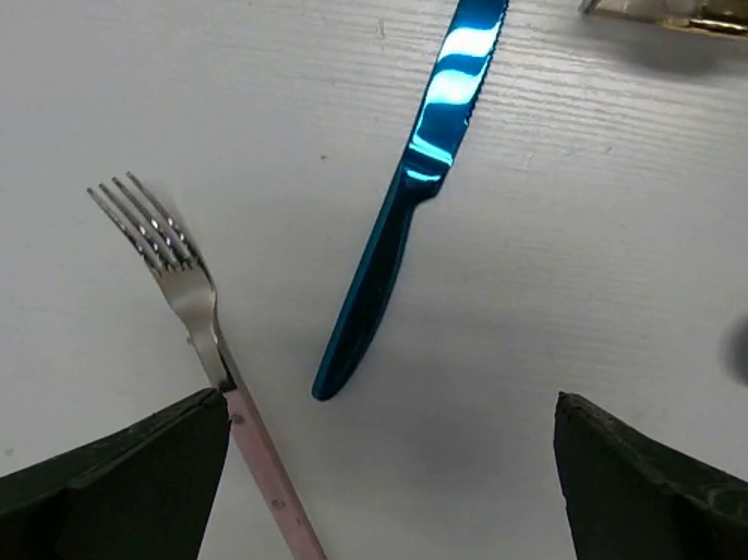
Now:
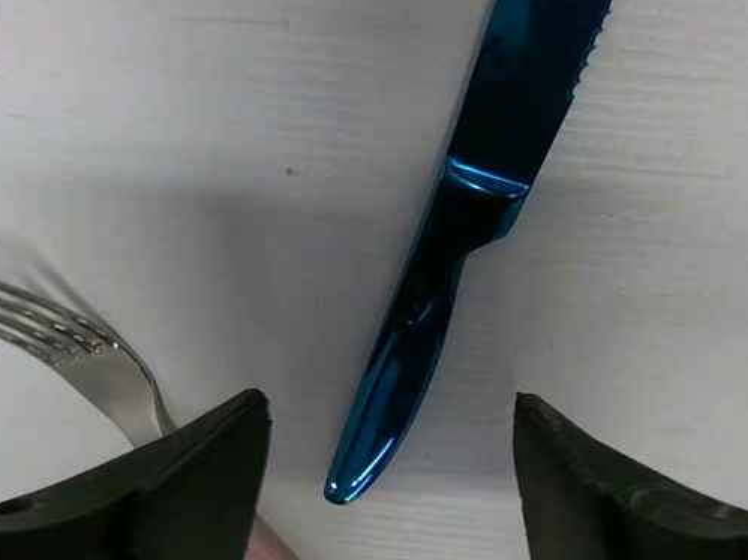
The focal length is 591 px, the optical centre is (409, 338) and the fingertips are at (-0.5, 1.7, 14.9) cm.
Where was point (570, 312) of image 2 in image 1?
[476, 256]
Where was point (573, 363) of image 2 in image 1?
[480, 294]
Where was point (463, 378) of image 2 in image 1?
[412, 303]
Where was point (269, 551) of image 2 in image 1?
[261, 439]
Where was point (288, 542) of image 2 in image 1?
[274, 439]
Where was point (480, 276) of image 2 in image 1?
[424, 229]
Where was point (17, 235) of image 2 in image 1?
[162, 179]
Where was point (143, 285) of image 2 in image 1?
[225, 221]
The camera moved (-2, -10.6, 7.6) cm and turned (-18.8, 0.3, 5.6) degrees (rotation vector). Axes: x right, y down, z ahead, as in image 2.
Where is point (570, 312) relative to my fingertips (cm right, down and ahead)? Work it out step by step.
In image 1: (476, 256)
Lens distortion: small
Corrected for the turn = (476, 256) rotated by (18.8, -0.3, -5.6) degrees = (461, 34)
Shift in y = 34 - 312 = -278 px
Pixels from centre = 34 - 338 = -304 px
Depth = (focal length * move down - pixels from centre * move ahead) / shift = (591 * (-10.6) - (-304) * 7.6) / (-278) = (-6264.6 - (-2310.4)) / (-278) = -3954.2 / (-278) = 14.2 cm
Right of the camera = (x - centre x) * depth / focal length = (570 - 409) * 14.2 / 591 = 3.9 cm
Down from the camera = (y - centre y) * depth / focal length = (312 - 338) * 14.2 / 591 = -0.6 cm
From the fingertips = (right, down, depth) - fingertips = (3.9, -0.6, 14.2) - (-0.5, 1.7, 14.9) = (4.4, -2.3, -0.7) cm
Would closing now pinch that exact spot? no
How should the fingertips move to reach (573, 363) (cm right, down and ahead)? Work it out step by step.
In image 1: (480, 294)
Lens distortion: small
Corrected for the turn = (480, 294) rotated by (18.8, -0.3, -5.6) degrees = (468, 79)
Shift in y = 79 - 363 = -284 px
Pixels from centre = 79 - 338 = -259 px
Depth = (focal length * move down - pixels from centre * move ahead) / shift = (591 * (-10.6) - (-259) * 7.6) / (-284) = (-6264.6 - (-1968.4)) / (-284) = -4296.2 / (-284) = 15.1 cm
Right of the camera = (x - centre x) * depth / focal length = (573 - 409) * 15.1 / 591 = 4.2 cm
Down from the camera = (y - centre y) * depth / focal length = (363 - 338) * 15.1 / 591 = 0.6 cm
From the fingertips = (right, down, depth) - fingertips = (4.2, 0.6, 15.1) - (-0.5, 1.7, 14.9) = (4.7, -1.1, 0.2) cm
Would closing now pinch that exact spot? maybe
